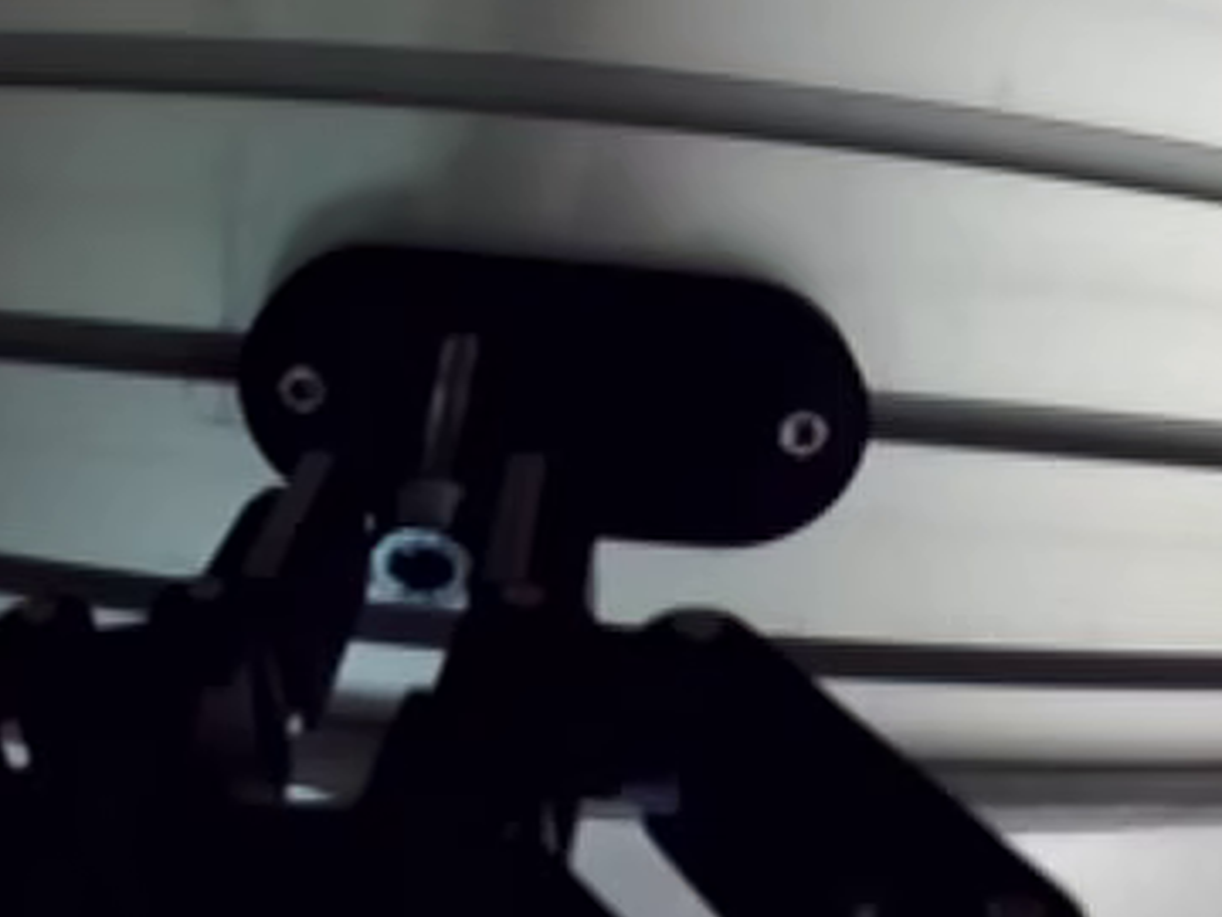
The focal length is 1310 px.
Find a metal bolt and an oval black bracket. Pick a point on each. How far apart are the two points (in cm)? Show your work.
Metal bolt: at (300, 385), depth ≈ 20.9 cm
Oval black bracket: at (663, 378), depth ≈ 20.7 cm
Offset in the image plane ≈ 6.0 cm
Depth offset = 20.9 - 20.7 = 0.2 cm
Total distance = √(offset in the image plane² + depth offset²) = √(6.0² + 0.2²) = 6.0 cm
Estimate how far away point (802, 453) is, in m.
0.211
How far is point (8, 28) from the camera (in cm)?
19.3
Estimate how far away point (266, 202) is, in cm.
20.7
